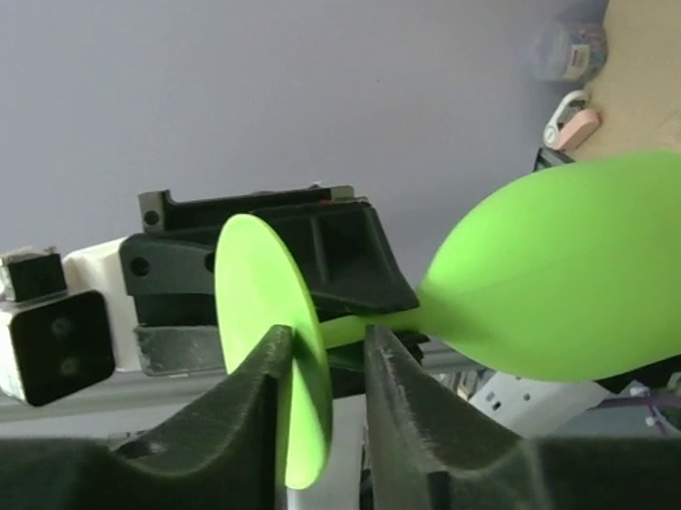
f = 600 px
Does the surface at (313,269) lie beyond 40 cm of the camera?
No.
